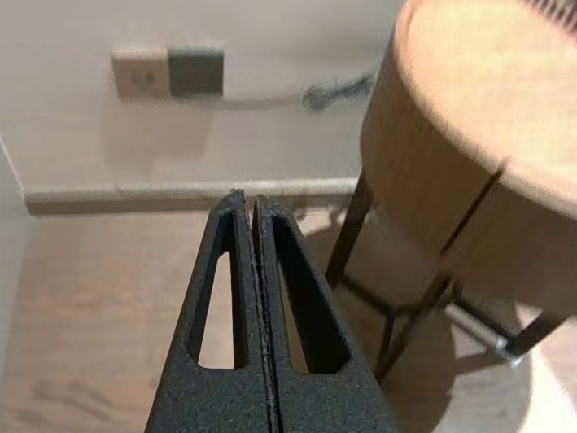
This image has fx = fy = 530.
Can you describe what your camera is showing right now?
My black gripper fingers point toward a pale wall with a socket and cable, beside a round wooden table with dark legs on a wooden floor.

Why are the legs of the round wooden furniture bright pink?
They're dark, not pink.

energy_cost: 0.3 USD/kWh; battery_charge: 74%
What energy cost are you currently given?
0.3 USD/kWh

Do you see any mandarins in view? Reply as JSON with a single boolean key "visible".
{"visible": false}

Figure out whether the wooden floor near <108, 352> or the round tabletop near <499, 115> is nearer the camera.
The round tabletop

